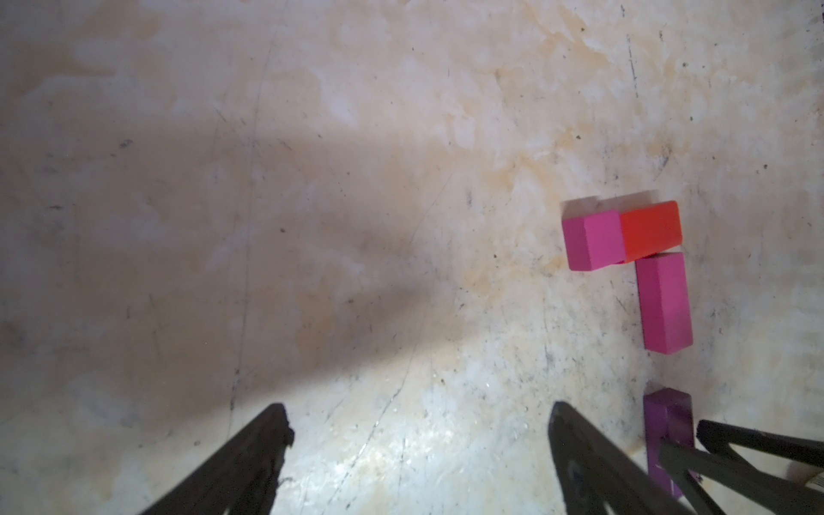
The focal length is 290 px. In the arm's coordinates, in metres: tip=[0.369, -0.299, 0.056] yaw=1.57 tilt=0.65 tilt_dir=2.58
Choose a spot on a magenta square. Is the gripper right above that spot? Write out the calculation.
Magenta square: pixel (597, 240)
Where the gripper would land: (381, 377)
Offset right in the picture ~ 0.122 m
Offset up in the picture ~ 0.062 m
Picture right, in the arm's axes = (cos(yaw), sin(yaw)) = (cos(1.57), sin(1.57)) = (0.001, 1.000)
Picture up, in the arm's axes = (-sin(yaw), cos(yaw)) = (-1.000, 0.001)
Move = offset right * picture right + offset up * picture up = 0.122 * (0.001, 1.000) + 0.062 * (-1.000, 0.001) = (-0.062, 0.122) m
New position = tip + move = (0.369, -0.299) + (-0.062, 0.122) = (0.307, -0.177) m
Length of the move = sqrt((-0.062)**2 + 0.122**2) = 0.137 m
Lined up (within 0.02 m)? 0.137 >= 0.02, so no
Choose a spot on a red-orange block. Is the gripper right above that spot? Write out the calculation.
Red-orange block: pixel (650, 231)
Where the gripper would land: (381, 377)
Offset right in the picture ~ 0.170 m
Offset up in the picture ~ 0.069 m
Picture right, in the arm's axes = (cos(yaw), sin(yaw)) = (cos(1.57), sin(1.57)) = (0.001, 1.000)
Picture up, in the arm's axes = (-sin(yaw), cos(yaw)) = (-1.000, 0.001)
Move = offset right * picture right + offset up * picture up = 0.170 * (0.001, 1.000) + 0.069 * (-1.000, 0.001) = (-0.069, 0.170) m
New position = tip + move = (0.369, -0.299) + (-0.069, 0.170) = (0.300, -0.129) m
Length of the move = sqrt((-0.069)**2 + 0.170**2) = 0.183 m
Lined up (within 0.02 m)? 0.183 >= 0.02, so no
